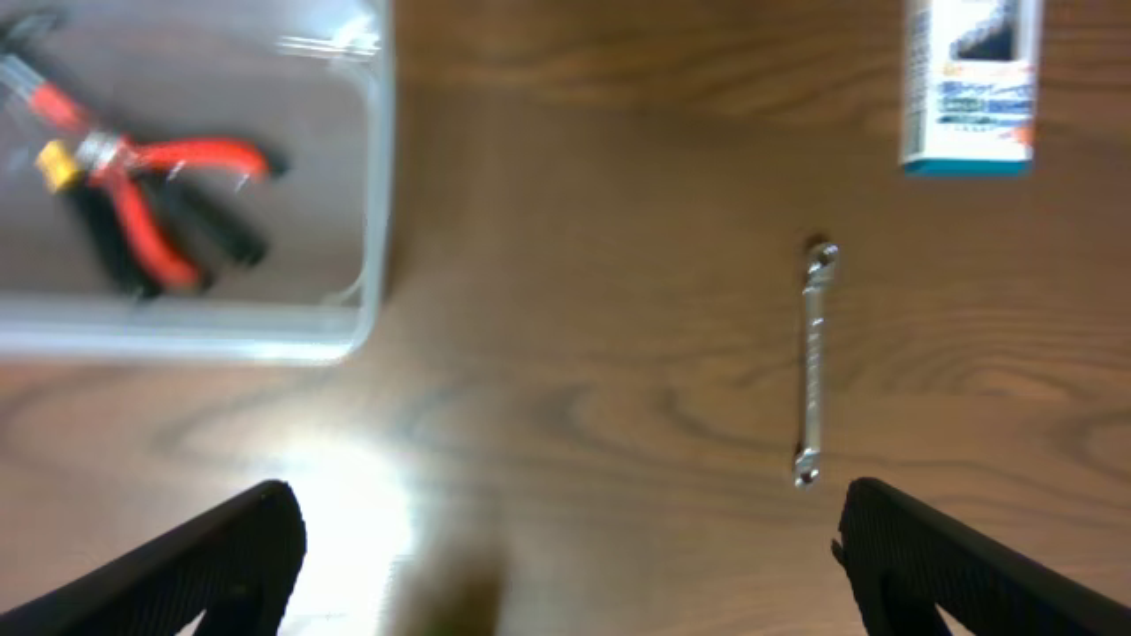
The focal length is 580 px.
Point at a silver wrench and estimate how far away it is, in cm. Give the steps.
Pixel: (822, 255)
Endpoints: (801, 488), (823, 242)
Apparent size = sqrt((823 - 801)^2 + (488 - 242)^2) = 247 px
True size: about 16.8 cm
Distance from the camera = focal length * true size / apparent size = 580 * 16.8 / 247 = 39.4 cm
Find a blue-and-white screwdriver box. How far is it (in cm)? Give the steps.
Pixel: (972, 36)
Endpoints: (906, 84), (1037, 89)
Apparent size = sqrt((1037 - 906)^2 + (89 - 84)^2) = 131 px
True size: about 8.2 cm
Distance from the camera = focal length * true size / apparent size = 580 * 8.2 / 131 = 36.3 cm
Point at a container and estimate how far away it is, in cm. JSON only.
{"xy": [265, 69], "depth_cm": 33.6}
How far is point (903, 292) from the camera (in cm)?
39.8
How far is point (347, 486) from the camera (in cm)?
35.8
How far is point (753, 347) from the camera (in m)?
0.386
